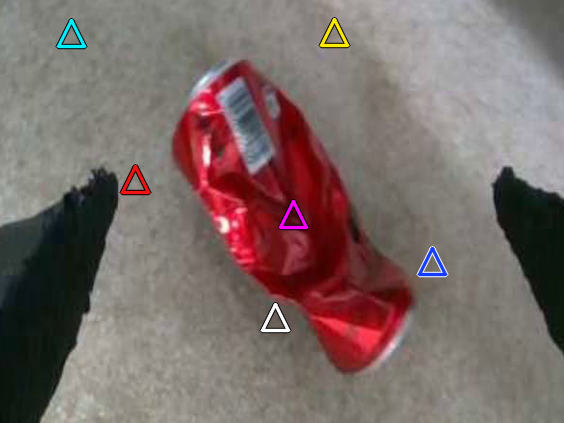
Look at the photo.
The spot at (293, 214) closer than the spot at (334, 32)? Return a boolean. true
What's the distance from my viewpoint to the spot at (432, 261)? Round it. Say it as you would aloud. twenty-nine centimetres
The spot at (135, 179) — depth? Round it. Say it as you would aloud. twenty-four centimetres
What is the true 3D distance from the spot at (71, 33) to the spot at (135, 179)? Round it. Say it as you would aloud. seven centimetres
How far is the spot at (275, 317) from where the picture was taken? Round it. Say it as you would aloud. twenty-five centimetres
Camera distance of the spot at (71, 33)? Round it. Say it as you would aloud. twenty-five centimetres
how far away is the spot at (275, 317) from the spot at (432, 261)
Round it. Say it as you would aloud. eleven centimetres
